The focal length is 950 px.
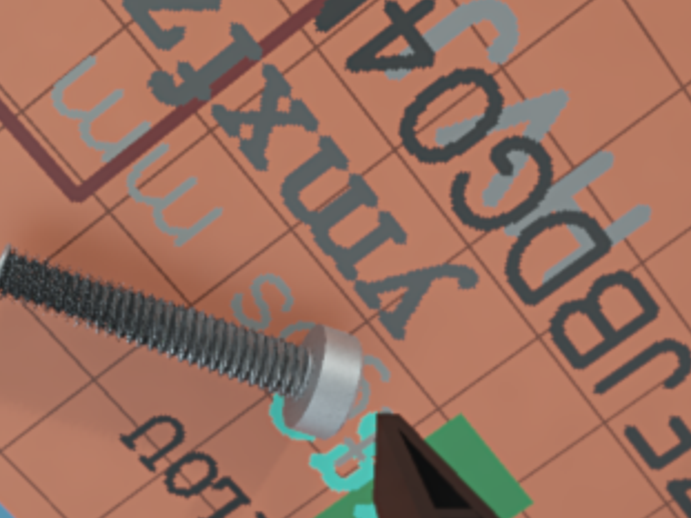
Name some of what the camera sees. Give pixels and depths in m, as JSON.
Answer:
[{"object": "bolt", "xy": [203, 341], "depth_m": 0.195}]

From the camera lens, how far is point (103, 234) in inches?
7.85

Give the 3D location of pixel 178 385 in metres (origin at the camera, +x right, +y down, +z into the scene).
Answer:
(-0.038, 0.028, 0.214)

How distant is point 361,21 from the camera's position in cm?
19.3

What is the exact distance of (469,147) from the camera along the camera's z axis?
0.207m

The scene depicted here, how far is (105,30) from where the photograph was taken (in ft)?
0.607

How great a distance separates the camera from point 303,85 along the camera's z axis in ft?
0.643

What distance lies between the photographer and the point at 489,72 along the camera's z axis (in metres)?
0.202

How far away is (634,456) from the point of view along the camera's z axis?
23.9cm

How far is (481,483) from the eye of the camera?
235 mm
